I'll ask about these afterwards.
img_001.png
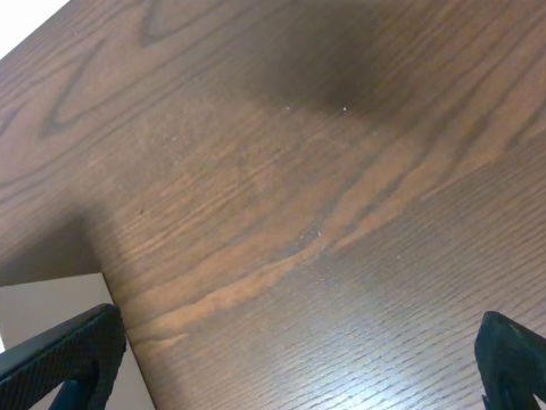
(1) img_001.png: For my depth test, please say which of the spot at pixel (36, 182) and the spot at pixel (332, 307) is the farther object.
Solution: Between the spot at pixel (36, 182) and the spot at pixel (332, 307), the greater distance from the camera belongs to the spot at pixel (36, 182).
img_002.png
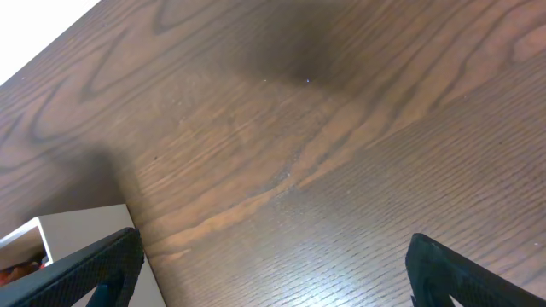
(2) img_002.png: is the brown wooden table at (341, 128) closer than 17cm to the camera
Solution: no
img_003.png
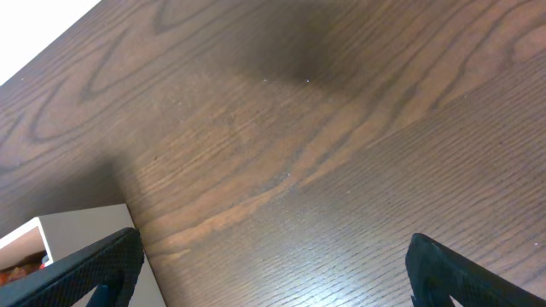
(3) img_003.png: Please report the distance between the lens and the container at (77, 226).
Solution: Looking through the camera, the container at (77, 226) is about 26.3cm away.
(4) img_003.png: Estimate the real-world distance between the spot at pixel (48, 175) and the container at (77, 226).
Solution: The straight-line distance between the spot at pixel (48, 175) and the container at (77, 226) is 16.2cm.
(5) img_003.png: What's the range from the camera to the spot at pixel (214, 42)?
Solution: The camera's distance to the spot at pixel (214, 42) comes out to 31.9cm.
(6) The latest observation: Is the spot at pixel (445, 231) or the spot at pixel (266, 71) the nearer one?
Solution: When the spot at pixel (445, 231) and the spot at pixel (266, 71) are compared by distance to the camera, the closer is the spot at pixel (445, 231).
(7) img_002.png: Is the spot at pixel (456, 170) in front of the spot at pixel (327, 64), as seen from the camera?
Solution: yes
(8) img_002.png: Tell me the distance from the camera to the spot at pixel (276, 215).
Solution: The range from the camera to the spot at pixel (276, 215) is 28.4cm.
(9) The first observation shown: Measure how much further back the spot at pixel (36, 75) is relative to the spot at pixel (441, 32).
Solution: With the spot at pixel (441, 32) set to zero depth, the spot at pixel (36, 75) sits at 12.6cm.
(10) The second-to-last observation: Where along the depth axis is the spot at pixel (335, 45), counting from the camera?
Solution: Looking through the camera, the spot at pixel (335, 45) is about 28.1cm away.
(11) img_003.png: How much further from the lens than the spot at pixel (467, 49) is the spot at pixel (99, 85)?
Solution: The range offset of the spot at pixel (99, 85) beyond the spot at pixel (467, 49) is 11.1cm.
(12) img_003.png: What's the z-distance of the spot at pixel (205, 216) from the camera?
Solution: Seen from the camera, the spot at pixel (205, 216) lies at a depth of 30.5cm.
